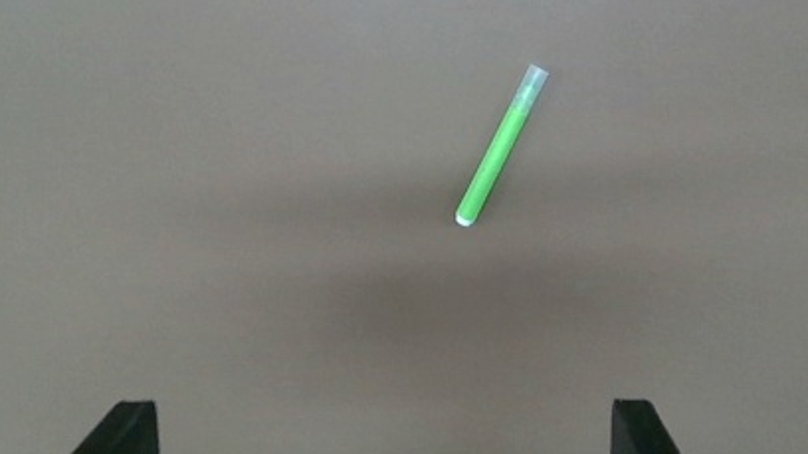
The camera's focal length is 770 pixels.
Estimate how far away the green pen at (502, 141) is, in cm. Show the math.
True span ≈ 13.2 cm
Endpoints: (461, 225), (540, 67)
Apparent span = √((540 - 461)² + (225 - 67)²) = 177 px
Depth = focal length · true span / apparent span = 770 · 13.2 / 177 = 57.4 cm
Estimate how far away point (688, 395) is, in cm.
60.1
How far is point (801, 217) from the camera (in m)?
0.575
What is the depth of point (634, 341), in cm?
59.6
